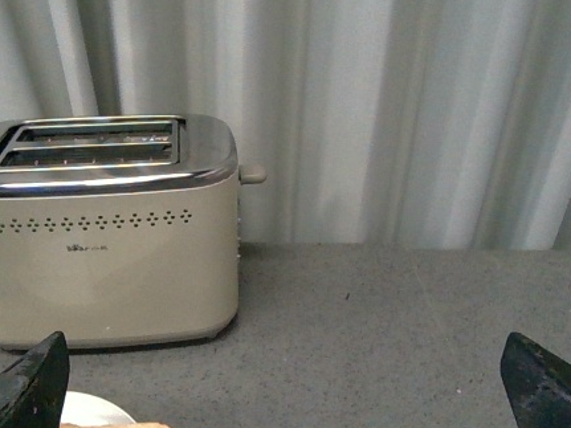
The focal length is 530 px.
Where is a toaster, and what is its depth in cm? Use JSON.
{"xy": [93, 227], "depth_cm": 42.1}
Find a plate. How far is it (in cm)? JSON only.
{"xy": [85, 410], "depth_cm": 42.9}
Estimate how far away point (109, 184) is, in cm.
40.4
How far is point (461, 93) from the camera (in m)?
0.584
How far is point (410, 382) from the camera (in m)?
0.465
